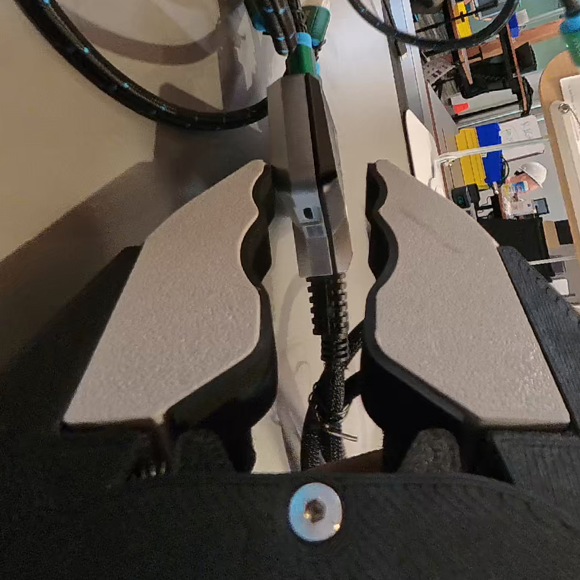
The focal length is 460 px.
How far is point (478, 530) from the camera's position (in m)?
0.053

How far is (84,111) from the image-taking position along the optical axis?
0.396 ft

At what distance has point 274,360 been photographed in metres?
0.085

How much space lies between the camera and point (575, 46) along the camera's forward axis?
0.647ft

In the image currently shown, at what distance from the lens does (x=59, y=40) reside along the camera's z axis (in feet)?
0.367

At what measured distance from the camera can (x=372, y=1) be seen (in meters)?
0.409

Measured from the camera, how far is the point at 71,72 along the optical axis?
0.117 metres

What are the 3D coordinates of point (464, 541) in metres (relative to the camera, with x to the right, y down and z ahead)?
(0.018, 0.025, 0.053)

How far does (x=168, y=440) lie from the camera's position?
0.071m

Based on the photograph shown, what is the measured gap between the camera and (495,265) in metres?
0.087
